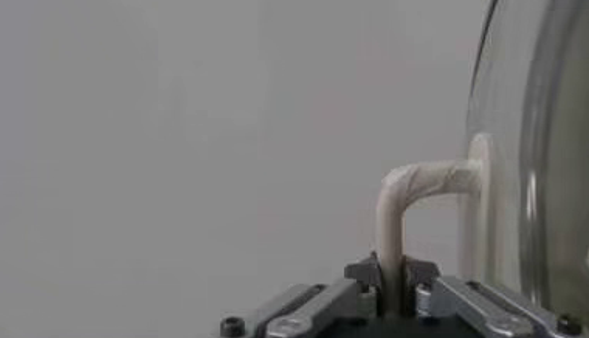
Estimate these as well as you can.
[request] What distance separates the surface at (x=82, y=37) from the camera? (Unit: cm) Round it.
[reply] 51 cm
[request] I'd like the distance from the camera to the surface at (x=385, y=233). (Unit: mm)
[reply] 206 mm
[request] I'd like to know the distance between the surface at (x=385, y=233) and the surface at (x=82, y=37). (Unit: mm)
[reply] 410 mm
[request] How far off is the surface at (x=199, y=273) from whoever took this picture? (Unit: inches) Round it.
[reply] 20 in
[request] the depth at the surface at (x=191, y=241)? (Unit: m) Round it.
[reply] 0.51 m
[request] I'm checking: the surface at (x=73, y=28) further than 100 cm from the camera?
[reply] no
